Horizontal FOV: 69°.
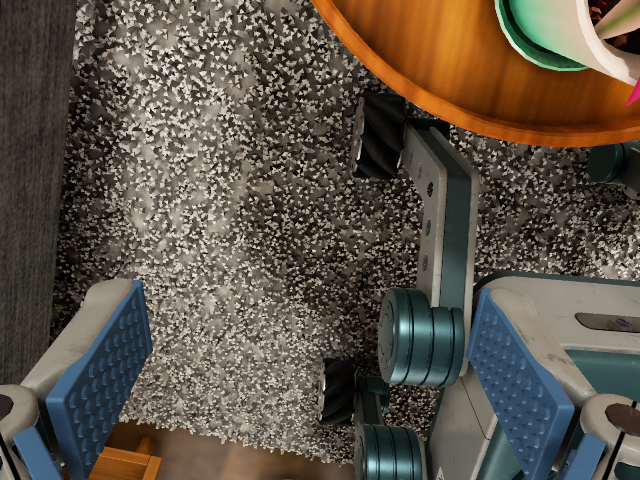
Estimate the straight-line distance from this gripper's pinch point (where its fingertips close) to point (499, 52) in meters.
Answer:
0.282

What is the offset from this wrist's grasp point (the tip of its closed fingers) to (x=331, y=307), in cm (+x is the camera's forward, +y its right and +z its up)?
(65.7, 2.2, -9.1)

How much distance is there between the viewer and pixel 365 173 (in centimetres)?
60.8

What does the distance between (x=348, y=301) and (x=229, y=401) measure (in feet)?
1.021

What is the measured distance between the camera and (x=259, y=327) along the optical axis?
0.798m

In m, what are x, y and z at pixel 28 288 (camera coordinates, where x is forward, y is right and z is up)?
(0.515, -0.322, -0.054)

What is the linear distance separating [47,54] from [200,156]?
0.875 ft

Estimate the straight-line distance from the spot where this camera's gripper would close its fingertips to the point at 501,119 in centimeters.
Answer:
28.2

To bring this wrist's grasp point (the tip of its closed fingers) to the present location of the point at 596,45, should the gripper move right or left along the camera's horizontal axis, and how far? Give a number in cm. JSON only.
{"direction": "right", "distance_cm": 13.2}

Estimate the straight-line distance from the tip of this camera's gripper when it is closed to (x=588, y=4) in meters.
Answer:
0.221

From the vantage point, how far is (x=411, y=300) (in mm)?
419

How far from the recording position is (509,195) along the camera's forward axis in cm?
69.9

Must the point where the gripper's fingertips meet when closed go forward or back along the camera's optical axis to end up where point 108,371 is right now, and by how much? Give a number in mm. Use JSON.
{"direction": "back", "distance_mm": 26}

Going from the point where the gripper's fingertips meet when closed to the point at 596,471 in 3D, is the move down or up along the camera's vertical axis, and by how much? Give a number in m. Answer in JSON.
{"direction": "down", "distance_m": 0.017}

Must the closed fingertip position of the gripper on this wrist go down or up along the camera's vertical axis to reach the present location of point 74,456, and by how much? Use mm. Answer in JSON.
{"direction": "down", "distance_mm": 21}

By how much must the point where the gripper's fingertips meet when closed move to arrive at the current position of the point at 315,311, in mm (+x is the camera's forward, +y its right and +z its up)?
(650, -5, -97)

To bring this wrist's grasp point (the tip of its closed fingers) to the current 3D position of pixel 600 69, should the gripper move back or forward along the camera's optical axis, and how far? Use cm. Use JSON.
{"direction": "forward", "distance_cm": 10.3}

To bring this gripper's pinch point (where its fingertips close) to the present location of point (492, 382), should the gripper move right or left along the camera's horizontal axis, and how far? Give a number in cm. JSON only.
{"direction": "right", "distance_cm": 4.8}

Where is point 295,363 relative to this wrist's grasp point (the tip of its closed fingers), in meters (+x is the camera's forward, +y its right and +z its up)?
(0.703, -0.042, -0.198)

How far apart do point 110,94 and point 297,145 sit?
0.260 metres
